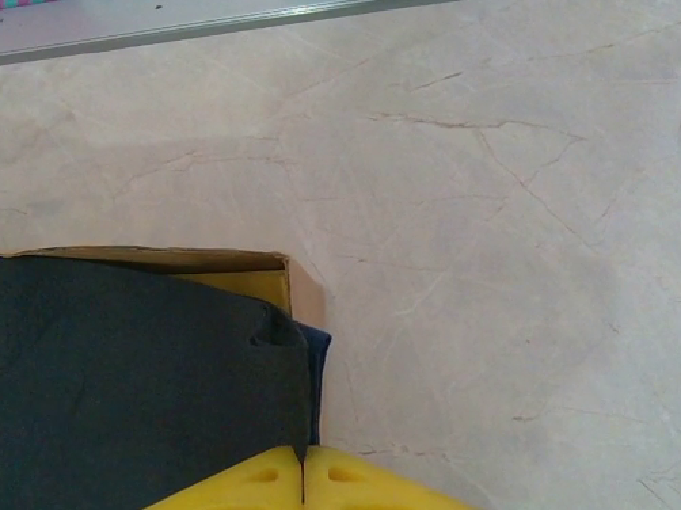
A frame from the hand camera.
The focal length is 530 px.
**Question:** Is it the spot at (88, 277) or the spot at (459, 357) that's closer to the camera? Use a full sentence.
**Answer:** Checking the spot at (88, 277) against the spot at (459, 357), the one with less depth is the spot at (88, 277).

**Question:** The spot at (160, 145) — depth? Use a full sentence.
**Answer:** In camera coordinates, the spot at (160, 145) has a depth of 181 millimetres.

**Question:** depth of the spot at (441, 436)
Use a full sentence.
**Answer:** The distance from the camera to the spot at (441, 436) is 155 millimetres.

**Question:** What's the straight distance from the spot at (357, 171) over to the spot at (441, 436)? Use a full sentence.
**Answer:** The distance from the spot at (357, 171) to the spot at (441, 436) is 85 millimetres.

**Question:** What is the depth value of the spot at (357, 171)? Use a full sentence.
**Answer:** From the lens, the spot at (357, 171) is about 173 millimetres away.

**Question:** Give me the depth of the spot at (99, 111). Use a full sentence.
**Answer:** The camera sees the spot at (99, 111) at a depth of 186 millimetres.

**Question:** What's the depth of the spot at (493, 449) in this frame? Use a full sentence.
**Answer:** Relative to the camera, the spot at (493, 449) sits at a depth of 153 millimetres.

